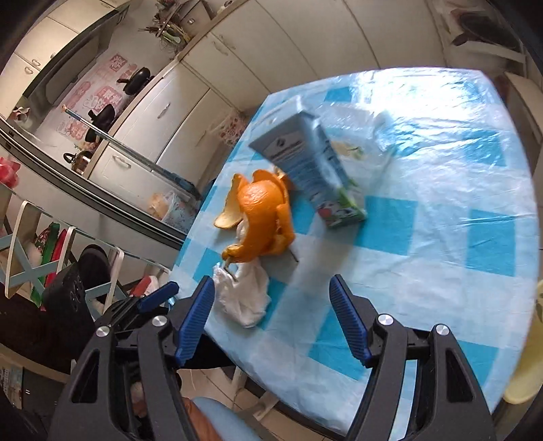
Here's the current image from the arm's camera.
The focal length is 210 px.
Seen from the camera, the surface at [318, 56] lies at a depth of 0.791 metres.
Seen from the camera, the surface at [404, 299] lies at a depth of 0.133 metres.
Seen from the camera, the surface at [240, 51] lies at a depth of 0.881 metres.
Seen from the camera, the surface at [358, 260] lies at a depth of 0.173 metres.
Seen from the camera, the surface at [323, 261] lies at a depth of 0.194 metres.
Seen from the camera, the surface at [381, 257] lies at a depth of 0.160 metres.
